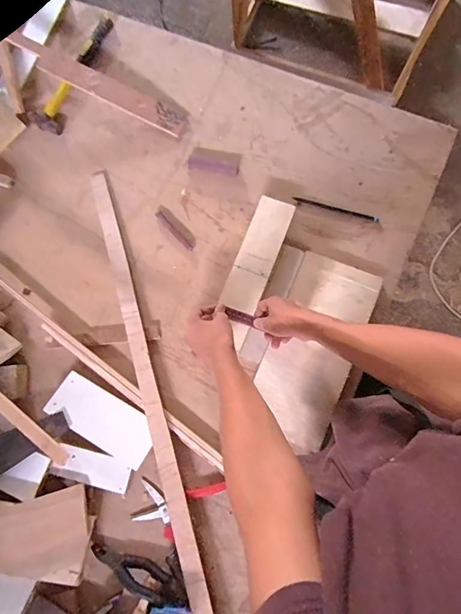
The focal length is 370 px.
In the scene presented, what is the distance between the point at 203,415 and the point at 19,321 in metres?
0.392

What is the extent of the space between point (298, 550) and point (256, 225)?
20.71 inches

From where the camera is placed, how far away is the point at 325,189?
718mm

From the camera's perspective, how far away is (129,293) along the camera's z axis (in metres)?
0.693

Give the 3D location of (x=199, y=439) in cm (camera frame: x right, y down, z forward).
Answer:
(-5.4, 23.4, 65.9)

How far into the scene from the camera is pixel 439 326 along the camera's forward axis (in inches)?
53.00

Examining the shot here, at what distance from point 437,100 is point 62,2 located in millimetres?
1356

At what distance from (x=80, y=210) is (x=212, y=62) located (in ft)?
1.312

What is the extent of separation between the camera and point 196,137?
0.740 m

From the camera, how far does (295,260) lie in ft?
2.241

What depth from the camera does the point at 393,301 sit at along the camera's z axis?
1.363 meters

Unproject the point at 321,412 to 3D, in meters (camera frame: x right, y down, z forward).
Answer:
(0.156, 0.181, 0.643)

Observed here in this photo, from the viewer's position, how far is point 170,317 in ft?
2.290

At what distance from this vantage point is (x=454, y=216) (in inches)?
54.53

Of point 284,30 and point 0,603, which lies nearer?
point 0,603

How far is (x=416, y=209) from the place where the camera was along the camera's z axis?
712 mm

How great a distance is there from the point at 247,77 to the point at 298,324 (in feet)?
1.723

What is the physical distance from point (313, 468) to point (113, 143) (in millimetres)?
695

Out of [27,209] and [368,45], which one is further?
[368,45]

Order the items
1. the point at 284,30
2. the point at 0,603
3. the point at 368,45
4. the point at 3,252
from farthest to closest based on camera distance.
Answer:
the point at 284,30, the point at 368,45, the point at 3,252, the point at 0,603

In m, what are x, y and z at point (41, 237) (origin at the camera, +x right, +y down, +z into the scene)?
(-0.369, -0.135, 0.729)

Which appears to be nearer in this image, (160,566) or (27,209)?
(160,566)

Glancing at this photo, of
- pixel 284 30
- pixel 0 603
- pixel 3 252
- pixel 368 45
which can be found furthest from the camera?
pixel 284 30
